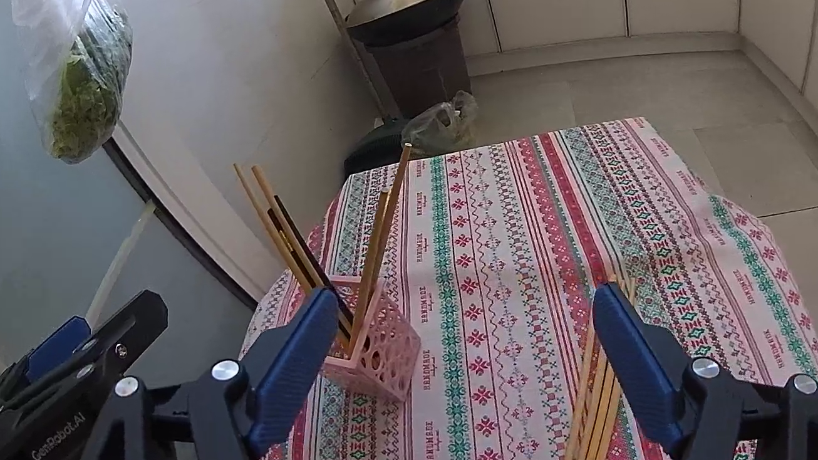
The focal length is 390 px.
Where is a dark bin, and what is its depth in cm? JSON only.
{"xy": [426, 71], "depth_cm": 91.9}
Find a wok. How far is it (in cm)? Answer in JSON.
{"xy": [404, 9], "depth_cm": 76.1}
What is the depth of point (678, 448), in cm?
5.5
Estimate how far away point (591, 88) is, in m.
1.05
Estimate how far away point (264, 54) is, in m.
0.68
